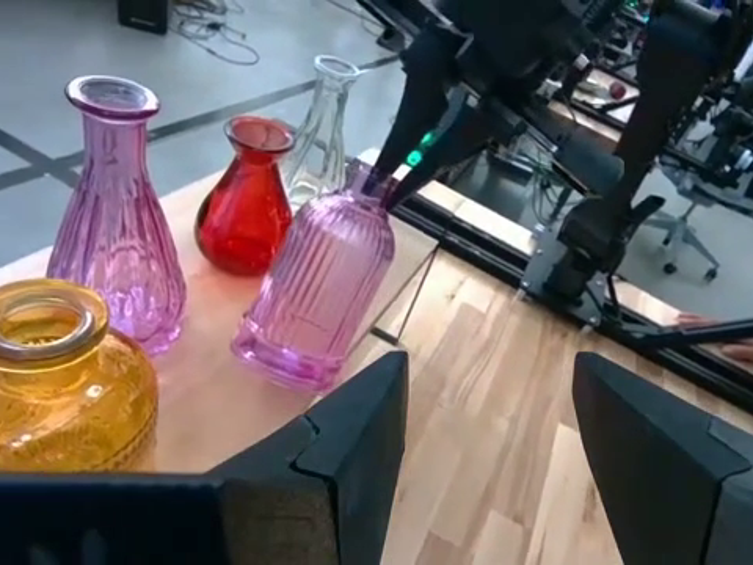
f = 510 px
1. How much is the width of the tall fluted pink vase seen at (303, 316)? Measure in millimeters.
about 56 mm
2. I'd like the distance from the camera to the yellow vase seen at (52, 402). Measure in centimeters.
about 15.1 cm
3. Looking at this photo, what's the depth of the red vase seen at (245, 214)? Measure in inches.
about 13.4 in
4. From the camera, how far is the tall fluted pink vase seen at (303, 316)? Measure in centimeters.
about 27.5 cm
